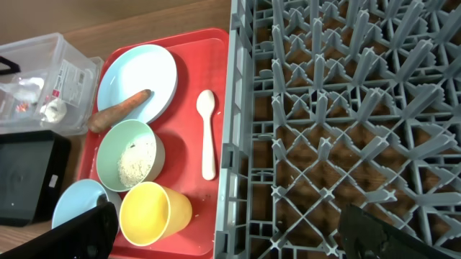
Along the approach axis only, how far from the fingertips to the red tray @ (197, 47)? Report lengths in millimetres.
410 mm
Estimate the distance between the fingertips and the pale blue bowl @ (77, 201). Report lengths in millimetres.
415 mm
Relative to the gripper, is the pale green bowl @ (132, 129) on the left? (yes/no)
yes
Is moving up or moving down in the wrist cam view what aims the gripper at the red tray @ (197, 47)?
up
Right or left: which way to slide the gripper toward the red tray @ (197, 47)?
left
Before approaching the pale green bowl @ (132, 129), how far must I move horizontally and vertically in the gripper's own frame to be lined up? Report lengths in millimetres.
left: 169 mm; down: 99 mm
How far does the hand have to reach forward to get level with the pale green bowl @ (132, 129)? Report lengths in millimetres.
296 mm
